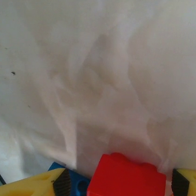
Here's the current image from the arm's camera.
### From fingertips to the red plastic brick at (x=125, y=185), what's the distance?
0.018 m

